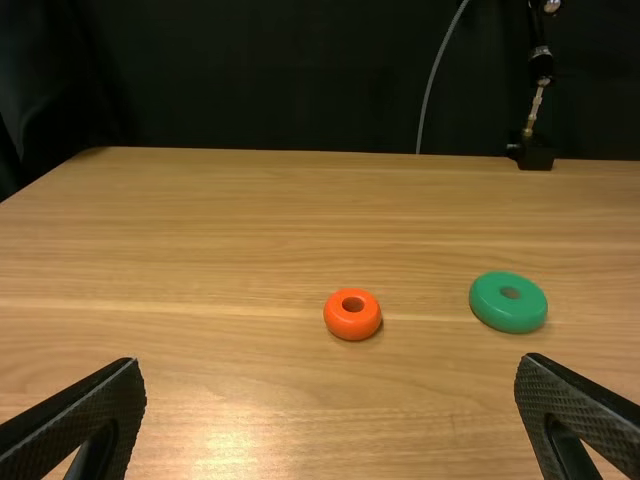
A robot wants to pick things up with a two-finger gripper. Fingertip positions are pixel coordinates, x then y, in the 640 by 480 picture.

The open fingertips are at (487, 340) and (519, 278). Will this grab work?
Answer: Yes

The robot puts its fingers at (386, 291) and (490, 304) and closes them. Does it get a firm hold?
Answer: No

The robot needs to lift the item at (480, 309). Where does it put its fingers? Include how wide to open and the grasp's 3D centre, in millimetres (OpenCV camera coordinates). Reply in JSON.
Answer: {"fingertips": [[456, 289], [558, 326]], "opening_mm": 79, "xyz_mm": [146, 56, 314]}

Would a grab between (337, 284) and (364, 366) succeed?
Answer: Yes

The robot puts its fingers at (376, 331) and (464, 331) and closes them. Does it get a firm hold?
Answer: No

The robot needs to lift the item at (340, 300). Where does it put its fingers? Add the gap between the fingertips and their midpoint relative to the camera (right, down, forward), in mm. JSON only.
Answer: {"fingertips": [[310, 317], [393, 324]], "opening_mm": 63, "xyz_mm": [22, 64, 301]}

